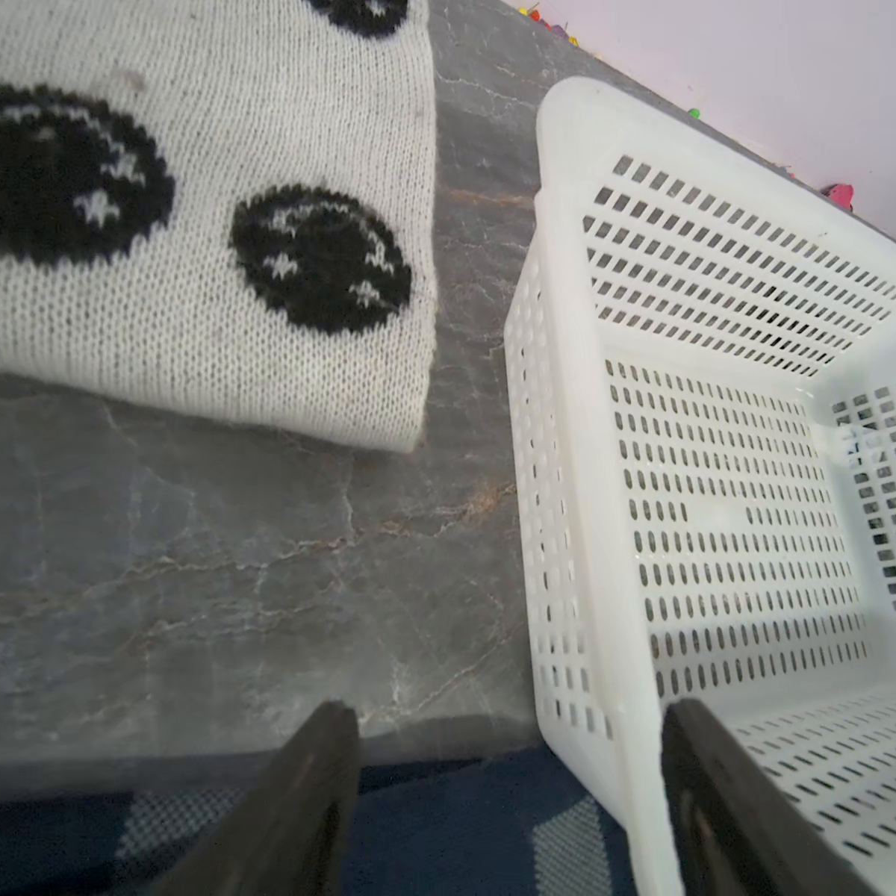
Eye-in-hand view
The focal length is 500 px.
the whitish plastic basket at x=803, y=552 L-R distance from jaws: right by 7.5 in
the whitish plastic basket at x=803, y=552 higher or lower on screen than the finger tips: higher
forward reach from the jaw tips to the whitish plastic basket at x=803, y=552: 7.4 in
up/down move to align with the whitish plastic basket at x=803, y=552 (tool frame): down by 4.4 in
